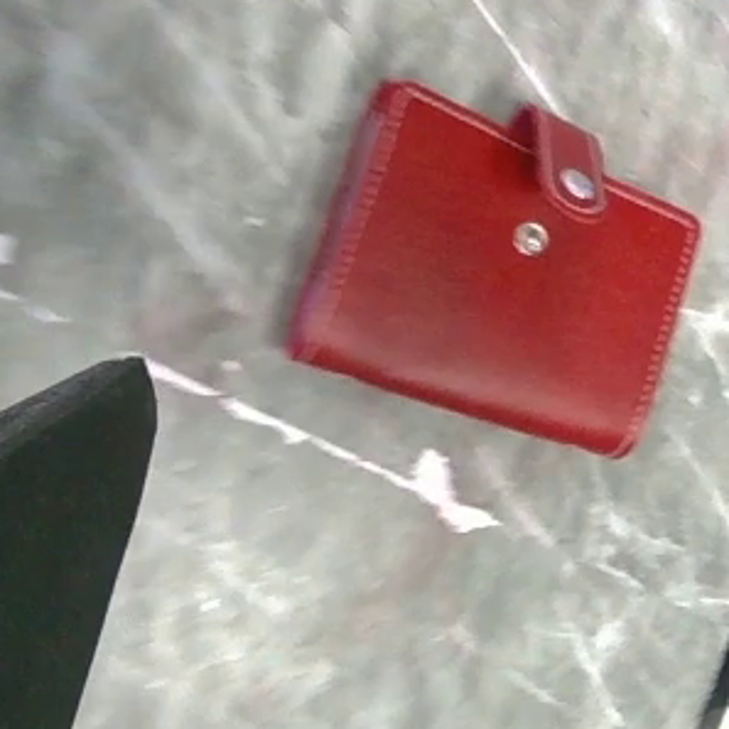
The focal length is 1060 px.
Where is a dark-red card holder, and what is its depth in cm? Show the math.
Position in the image: (494, 285)
Edge pixels: (457, 412), (550, 114)
Span in the image = sqrt((550 - 457)**2 + (412 - 114)**2) = 312 px
Physical span ~ 8.4 cm
Distance from the camera = focal length * physical span / span in the image = 1060 * 8.4 / 312 = 28.5 cm
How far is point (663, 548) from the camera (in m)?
0.34
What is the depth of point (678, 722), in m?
0.34
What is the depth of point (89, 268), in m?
0.25
